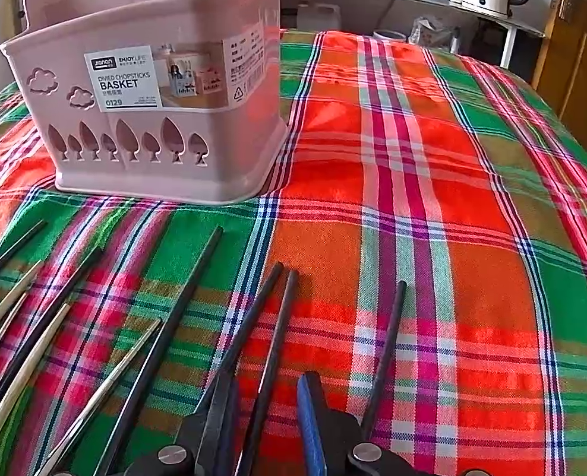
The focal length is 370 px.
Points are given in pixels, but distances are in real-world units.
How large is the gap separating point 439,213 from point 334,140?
0.09 m

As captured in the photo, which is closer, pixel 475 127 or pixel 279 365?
pixel 279 365

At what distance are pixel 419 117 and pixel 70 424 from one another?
298 millimetres

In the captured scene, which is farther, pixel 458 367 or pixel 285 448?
pixel 458 367

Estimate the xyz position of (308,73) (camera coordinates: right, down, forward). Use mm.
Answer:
(16, -158, 326)

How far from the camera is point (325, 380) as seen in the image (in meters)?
0.12

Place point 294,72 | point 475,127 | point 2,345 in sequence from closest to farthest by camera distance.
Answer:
point 2,345, point 475,127, point 294,72

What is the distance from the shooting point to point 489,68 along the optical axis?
0.41 metres

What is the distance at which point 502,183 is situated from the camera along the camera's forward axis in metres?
0.21

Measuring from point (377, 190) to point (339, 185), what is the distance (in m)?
0.02

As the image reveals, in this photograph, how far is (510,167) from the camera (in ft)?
0.74

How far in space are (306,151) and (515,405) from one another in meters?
0.18

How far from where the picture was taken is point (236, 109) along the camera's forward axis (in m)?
0.16

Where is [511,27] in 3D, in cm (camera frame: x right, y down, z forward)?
(66.3, -66.6, 82.5)

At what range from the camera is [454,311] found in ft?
0.47

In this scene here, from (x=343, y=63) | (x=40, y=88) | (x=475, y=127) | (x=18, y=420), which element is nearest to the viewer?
(x=18, y=420)

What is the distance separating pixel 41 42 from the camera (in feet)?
0.44

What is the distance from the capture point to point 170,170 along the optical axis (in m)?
0.19

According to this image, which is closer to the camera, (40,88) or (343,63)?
(40,88)

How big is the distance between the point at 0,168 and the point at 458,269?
13.31 inches

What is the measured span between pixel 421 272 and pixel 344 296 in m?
0.04

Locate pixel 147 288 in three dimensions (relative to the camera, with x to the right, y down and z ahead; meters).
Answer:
(-0.064, 0.021, 0.152)

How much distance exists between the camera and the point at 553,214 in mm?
193
